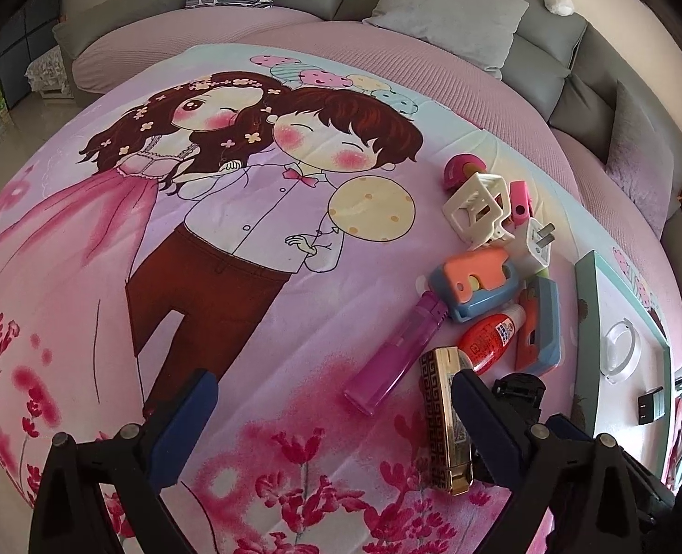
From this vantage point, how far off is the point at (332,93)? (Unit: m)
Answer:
Close to 0.257 meters.
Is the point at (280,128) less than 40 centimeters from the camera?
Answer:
yep
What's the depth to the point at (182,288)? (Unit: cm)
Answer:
I'd estimate 13.7 centimeters.
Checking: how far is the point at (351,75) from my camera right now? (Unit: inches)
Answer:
That's 11.8 inches.
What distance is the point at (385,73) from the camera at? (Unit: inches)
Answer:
Around 14.4 inches.
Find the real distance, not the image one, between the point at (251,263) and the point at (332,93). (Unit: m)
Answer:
Roughly 0.219 meters.
